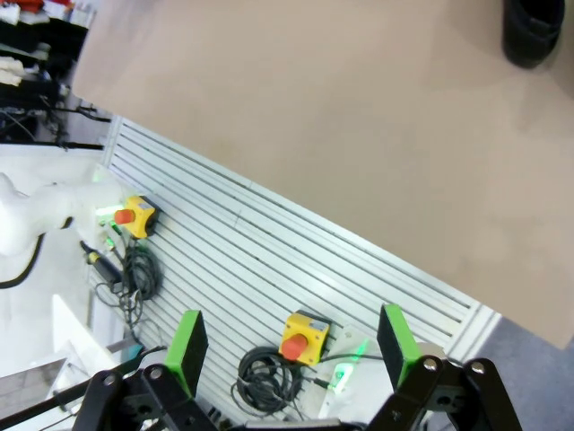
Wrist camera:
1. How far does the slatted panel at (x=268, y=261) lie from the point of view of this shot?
about 643 millimeters
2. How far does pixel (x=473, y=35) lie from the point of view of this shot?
about 323 millimeters
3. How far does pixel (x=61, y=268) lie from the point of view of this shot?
about 1844 millimeters
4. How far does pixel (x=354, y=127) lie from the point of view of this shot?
about 409 millimeters
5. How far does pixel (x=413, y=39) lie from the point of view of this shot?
about 359 millimeters
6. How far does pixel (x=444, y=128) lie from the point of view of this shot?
about 359 millimeters
